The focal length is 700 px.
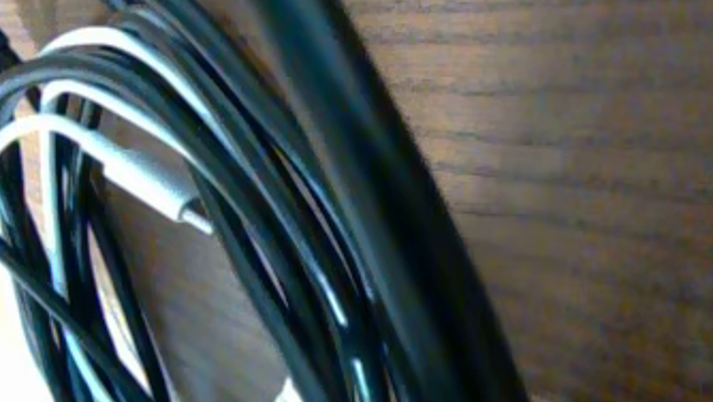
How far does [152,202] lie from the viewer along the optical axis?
0.476 feet

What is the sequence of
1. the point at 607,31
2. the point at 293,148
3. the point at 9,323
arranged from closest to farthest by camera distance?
1. the point at 607,31
2. the point at 293,148
3. the point at 9,323

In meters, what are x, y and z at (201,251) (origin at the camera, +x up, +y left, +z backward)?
(-0.011, 0.032, -0.148)

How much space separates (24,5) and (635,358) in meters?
0.171

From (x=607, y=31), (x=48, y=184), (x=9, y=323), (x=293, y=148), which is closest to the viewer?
(x=607, y=31)

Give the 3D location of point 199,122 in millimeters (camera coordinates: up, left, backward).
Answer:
(13, 25, -118)

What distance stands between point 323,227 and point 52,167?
85 millimetres

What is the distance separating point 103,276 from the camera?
0.638 ft

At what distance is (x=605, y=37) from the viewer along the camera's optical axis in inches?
2.69

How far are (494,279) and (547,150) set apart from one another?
20 millimetres

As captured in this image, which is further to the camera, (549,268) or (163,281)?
(163,281)

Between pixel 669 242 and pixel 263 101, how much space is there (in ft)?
0.214

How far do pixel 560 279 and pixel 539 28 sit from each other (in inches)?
1.12

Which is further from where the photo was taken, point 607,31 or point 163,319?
point 163,319

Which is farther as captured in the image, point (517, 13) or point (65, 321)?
point (65, 321)

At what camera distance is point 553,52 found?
73 millimetres

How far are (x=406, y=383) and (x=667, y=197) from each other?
5.1 cm

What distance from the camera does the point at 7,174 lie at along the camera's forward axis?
0.173 m

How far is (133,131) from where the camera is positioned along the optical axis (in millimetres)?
153

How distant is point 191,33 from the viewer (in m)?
0.118

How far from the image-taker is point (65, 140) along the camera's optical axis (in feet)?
0.527

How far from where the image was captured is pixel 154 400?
0.183 metres

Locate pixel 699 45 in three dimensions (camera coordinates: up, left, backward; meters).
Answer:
(0.014, -0.031, -0.061)
